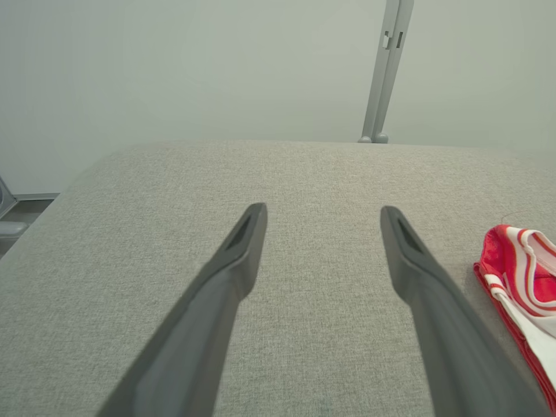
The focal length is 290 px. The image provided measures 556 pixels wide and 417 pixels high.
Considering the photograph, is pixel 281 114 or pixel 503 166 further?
pixel 281 114

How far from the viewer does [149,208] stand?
0.327 metres

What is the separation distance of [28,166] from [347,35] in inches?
33.32

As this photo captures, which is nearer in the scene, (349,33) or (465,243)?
(465,243)

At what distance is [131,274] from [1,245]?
0.761m

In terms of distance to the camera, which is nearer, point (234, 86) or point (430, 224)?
point (430, 224)

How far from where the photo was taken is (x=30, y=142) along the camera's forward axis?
2.348 ft

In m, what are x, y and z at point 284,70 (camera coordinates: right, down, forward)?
(0.015, -0.318, 0.638)

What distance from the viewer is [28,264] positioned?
283 mm

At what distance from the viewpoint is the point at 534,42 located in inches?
23.96

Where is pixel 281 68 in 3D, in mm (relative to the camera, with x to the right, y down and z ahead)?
(7, -322, 634)

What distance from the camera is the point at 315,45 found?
0.607 metres

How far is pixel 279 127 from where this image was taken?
0.721 meters

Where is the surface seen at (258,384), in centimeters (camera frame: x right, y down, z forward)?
(-1.3, 11.8, 19.3)

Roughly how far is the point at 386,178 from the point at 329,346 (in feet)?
0.762

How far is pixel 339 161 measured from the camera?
396mm

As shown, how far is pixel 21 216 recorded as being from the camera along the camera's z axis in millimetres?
811

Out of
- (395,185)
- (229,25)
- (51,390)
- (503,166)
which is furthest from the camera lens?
(229,25)

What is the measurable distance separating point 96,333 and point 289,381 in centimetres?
14.8

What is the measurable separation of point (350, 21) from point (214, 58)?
30.8cm

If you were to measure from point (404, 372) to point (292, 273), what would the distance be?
114 millimetres

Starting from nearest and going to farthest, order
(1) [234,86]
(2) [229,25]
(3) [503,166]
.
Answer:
(3) [503,166], (2) [229,25], (1) [234,86]

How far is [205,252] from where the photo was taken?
274mm
